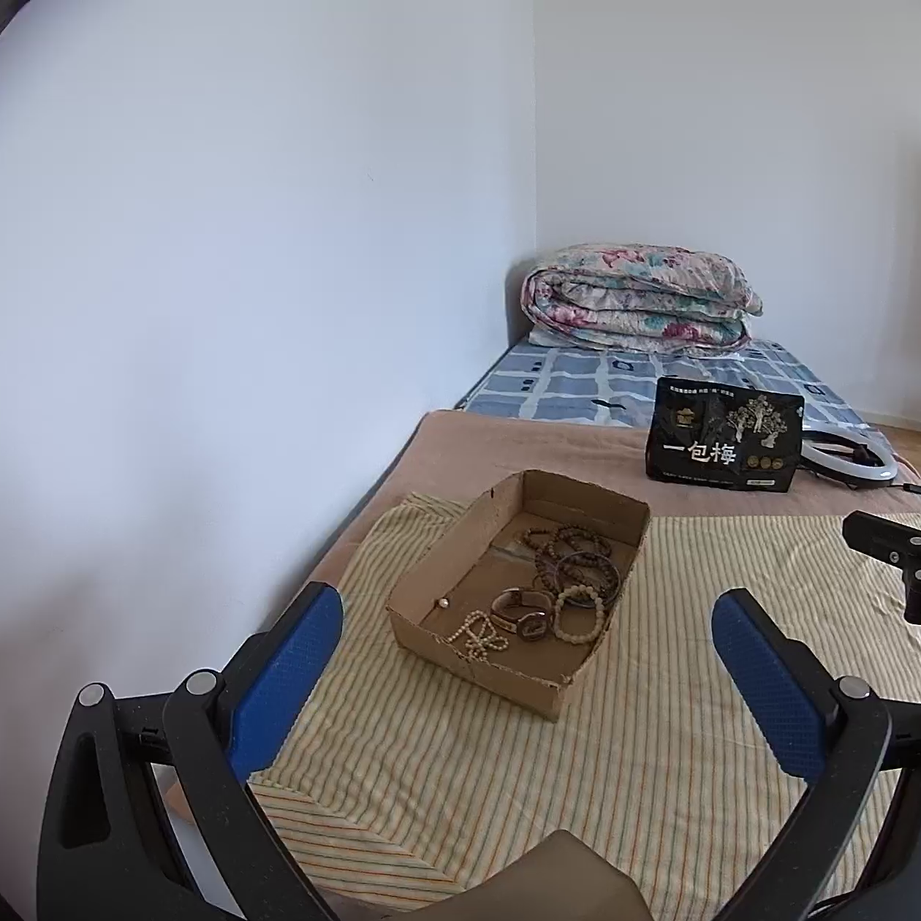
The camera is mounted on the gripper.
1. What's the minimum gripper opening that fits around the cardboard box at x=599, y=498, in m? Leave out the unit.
0.182
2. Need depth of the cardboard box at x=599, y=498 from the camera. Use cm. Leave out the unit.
51.1
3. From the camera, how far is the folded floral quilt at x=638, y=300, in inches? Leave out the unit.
49.6
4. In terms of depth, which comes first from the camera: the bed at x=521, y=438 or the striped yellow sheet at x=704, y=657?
striped yellow sheet
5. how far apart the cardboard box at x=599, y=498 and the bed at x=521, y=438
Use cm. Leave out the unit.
27.8
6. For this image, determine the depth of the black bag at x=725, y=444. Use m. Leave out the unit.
0.608
